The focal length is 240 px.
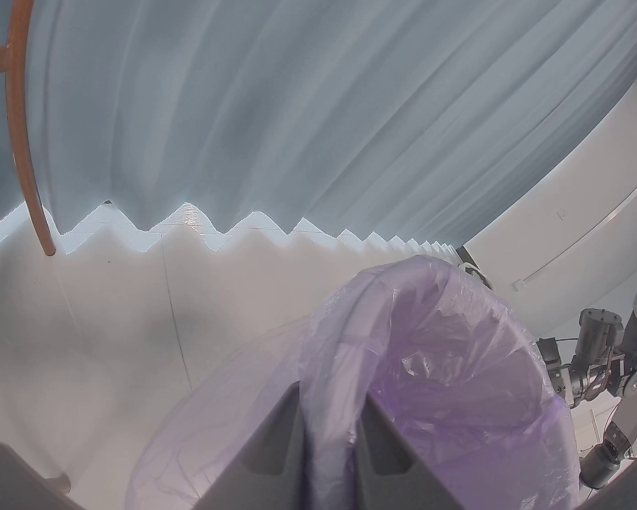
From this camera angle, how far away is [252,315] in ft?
1.763

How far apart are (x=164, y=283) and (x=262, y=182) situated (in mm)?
336

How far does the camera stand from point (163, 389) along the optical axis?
1.108 feet

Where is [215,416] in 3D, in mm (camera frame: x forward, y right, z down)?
(330, -174, 269)

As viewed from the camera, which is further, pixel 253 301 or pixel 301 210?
pixel 301 210

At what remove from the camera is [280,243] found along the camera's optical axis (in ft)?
2.452

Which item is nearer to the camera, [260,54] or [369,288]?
[369,288]

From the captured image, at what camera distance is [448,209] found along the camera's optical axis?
112.1 centimetres

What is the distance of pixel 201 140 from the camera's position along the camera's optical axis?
42.9 cm

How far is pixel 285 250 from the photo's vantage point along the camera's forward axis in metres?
0.741

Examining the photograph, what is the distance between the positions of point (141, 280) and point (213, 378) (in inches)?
9.84

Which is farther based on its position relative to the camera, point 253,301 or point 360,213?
point 360,213

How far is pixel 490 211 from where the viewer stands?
1437 millimetres

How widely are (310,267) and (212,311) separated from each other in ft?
1.164

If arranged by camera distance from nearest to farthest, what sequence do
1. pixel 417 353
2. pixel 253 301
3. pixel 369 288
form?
pixel 369 288 < pixel 417 353 < pixel 253 301

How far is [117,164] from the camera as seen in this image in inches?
14.21

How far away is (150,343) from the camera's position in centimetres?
37.2

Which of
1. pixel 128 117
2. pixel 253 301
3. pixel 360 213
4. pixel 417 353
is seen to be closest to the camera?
pixel 417 353

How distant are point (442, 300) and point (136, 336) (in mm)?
488

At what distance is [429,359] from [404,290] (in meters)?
0.096

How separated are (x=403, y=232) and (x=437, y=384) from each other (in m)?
1.054

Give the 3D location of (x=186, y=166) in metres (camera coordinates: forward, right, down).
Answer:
(0.452, -0.280, -0.189)

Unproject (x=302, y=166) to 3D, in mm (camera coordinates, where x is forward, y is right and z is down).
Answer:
(601, -43, -231)
